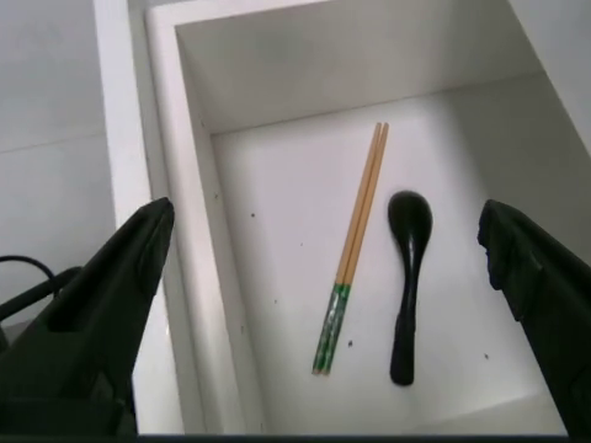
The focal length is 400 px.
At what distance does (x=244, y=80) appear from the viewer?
0.32 metres

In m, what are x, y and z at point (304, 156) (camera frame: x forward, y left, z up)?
(0.365, -0.008, 0.058)

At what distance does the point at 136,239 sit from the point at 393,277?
0.26 meters

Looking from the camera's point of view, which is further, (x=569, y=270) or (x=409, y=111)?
(x=409, y=111)

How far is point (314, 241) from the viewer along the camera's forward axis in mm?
343

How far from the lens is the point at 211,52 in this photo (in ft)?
0.92

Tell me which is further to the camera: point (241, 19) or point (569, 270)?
point (241, 19)

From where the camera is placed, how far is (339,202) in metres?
0.35

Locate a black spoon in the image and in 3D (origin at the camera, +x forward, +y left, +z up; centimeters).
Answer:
(408, 283), at (31.9, -9.0, -5.0)

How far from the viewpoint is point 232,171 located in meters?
0.37

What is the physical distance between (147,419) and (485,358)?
252mm

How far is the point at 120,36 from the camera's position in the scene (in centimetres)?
20.7

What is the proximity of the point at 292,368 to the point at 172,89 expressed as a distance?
0.22m

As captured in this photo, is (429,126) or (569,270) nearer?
(569,270)

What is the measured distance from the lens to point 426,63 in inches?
13.26

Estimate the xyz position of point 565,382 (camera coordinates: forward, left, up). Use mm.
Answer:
(82, -56, -34)

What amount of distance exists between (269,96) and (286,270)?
0.15 meters

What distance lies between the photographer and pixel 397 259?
33.0 centimetres
